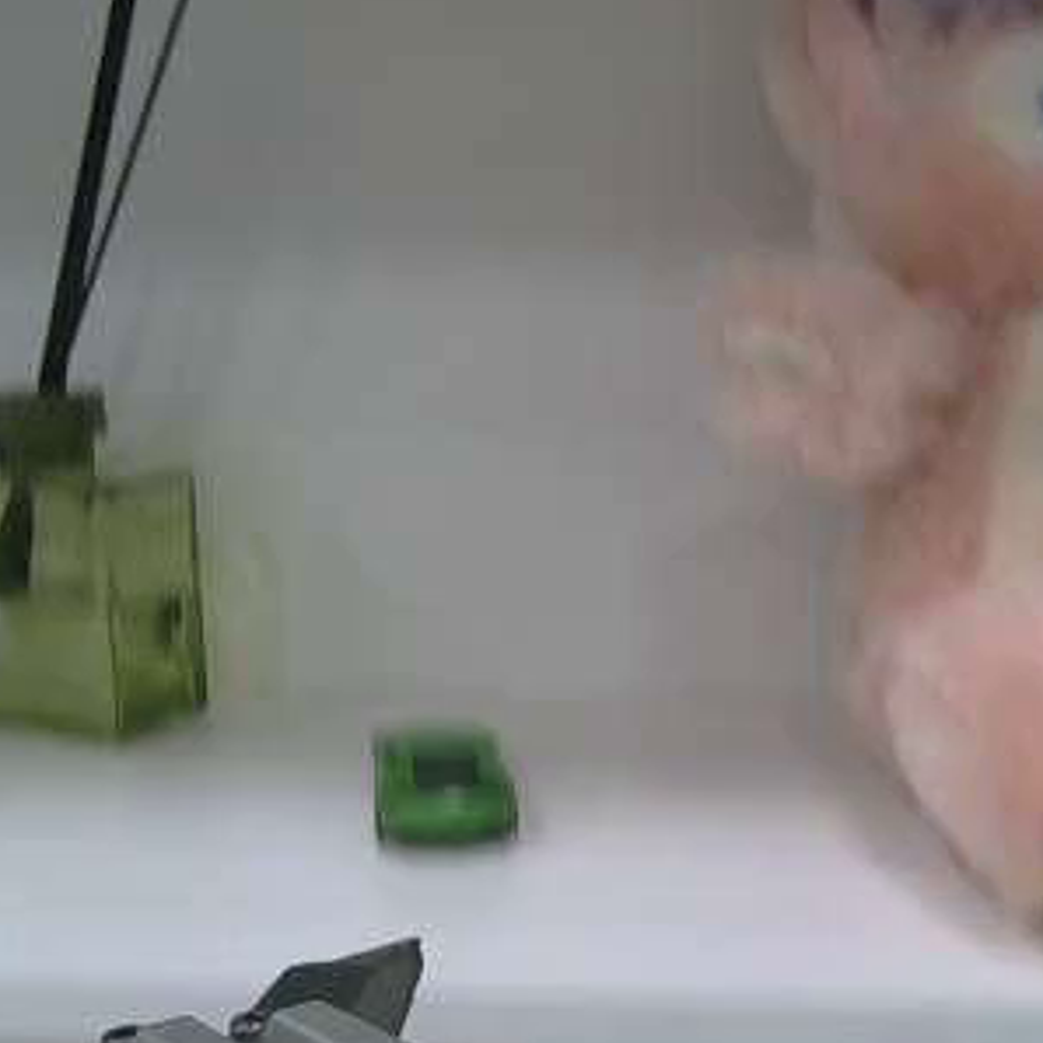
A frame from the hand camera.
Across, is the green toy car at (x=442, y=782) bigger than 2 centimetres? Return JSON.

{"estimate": true}

